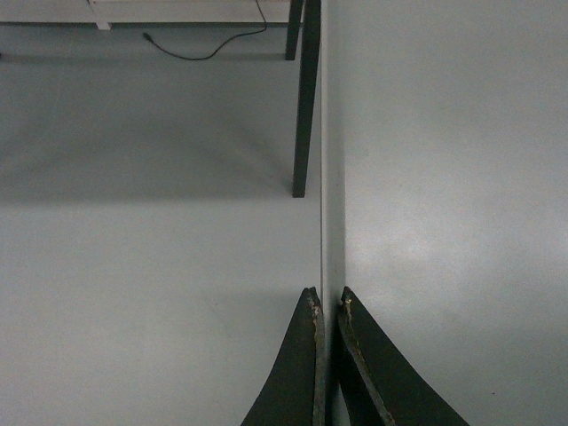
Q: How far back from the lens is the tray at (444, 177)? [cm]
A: approx. 11.7 cm
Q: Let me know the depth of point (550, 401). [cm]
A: approx. 11.0 cm
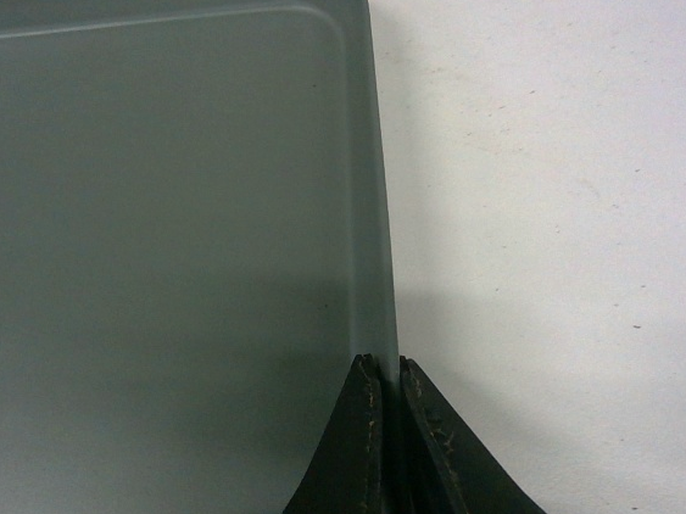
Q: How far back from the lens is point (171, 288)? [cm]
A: approx. 12.1 cm
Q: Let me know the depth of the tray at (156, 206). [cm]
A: approx. 13.4 cm
